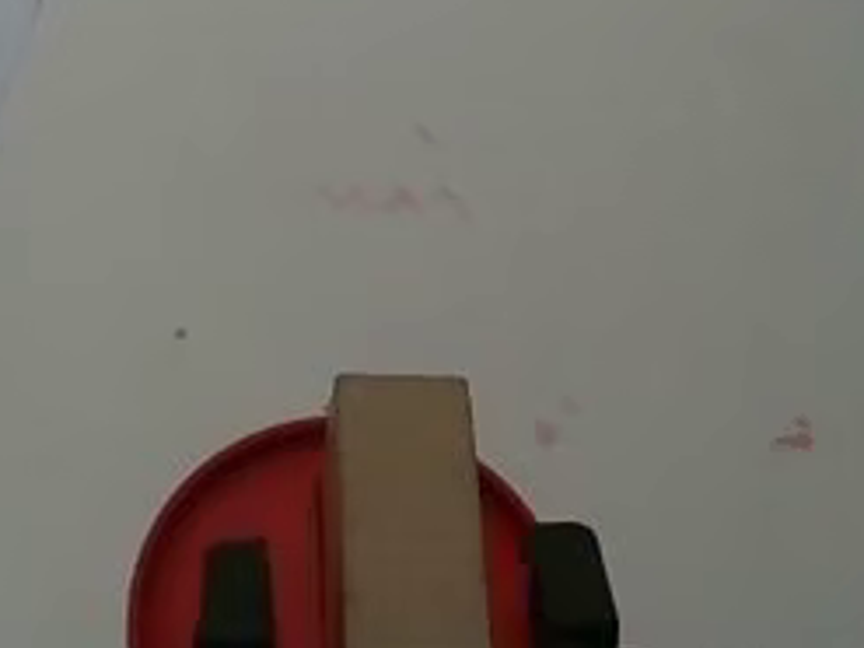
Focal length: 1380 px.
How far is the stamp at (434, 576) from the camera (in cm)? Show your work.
True span ≈ 1.7 cm
Opposite edges: (341, 578), (485, 576)
Apparent span = √((485 − 341)² + (578 − 576)²) = 144 px
Depth = focal length × true span / apparent span = 1380 × 1.7 / 144 = 16.3 cm
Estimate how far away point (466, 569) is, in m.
0.166
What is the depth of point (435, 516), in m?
0.170
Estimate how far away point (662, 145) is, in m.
0.266
